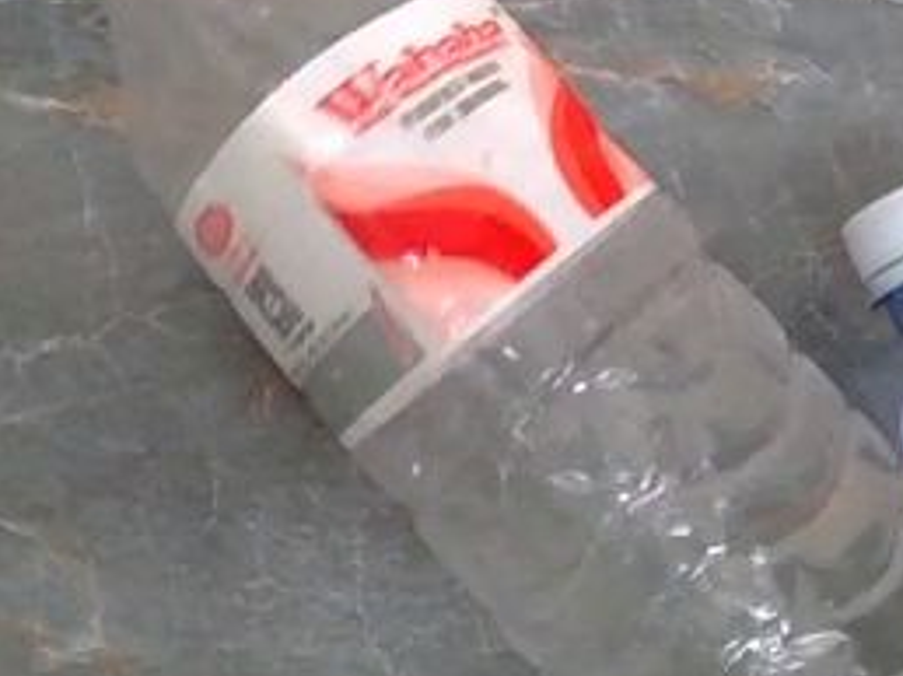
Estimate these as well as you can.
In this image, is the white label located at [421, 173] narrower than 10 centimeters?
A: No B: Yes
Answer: B
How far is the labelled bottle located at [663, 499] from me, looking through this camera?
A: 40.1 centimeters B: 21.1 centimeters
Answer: B
